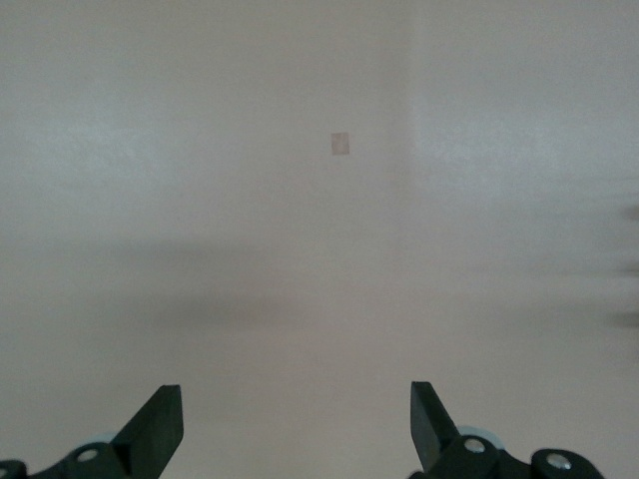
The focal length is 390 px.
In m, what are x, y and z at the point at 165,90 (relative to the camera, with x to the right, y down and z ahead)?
(-0.217, -0.212, 0.530)

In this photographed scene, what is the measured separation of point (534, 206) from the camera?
532 mm

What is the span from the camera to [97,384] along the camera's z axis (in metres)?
0.587

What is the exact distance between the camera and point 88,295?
22.44 inches

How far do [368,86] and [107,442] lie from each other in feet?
1.663

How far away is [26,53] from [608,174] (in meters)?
0.815

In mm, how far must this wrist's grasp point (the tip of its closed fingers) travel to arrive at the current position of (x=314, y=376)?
430

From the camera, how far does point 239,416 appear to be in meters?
0.585

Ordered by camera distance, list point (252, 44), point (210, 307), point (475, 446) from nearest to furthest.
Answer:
point (475, 446) < point (252, 44) < point (210, 307)

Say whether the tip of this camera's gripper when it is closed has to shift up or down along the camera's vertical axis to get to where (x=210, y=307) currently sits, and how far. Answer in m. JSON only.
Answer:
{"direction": "down", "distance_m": 0.031}

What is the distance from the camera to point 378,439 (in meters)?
0.582

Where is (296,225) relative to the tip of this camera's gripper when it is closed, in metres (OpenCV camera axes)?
(-0.027, -0.089, 0.382)

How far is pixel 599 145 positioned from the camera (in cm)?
51.9

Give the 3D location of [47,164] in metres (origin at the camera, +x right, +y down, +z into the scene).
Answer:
(-0.393, -0.114, 0.548)

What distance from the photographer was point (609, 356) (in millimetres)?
554

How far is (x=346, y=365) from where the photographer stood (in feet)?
1.867

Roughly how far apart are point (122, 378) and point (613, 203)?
754 mm

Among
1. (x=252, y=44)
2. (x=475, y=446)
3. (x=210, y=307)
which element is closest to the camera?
(x=475, y=446)

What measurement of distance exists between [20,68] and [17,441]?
0.560 metres

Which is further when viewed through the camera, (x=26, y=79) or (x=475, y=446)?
(x=26, y=79)

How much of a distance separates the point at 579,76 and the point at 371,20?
0.937 feet

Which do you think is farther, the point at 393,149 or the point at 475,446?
the point at 393,149

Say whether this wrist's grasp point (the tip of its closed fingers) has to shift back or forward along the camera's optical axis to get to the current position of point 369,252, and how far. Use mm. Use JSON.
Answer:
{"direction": "forward", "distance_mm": 384}

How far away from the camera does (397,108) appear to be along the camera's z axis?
523 mm

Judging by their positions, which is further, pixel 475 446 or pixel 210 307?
pixel 210 307

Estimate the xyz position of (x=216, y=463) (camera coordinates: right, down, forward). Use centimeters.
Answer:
(-16.5, 34.1, 59.6)

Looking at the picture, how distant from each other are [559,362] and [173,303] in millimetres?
570
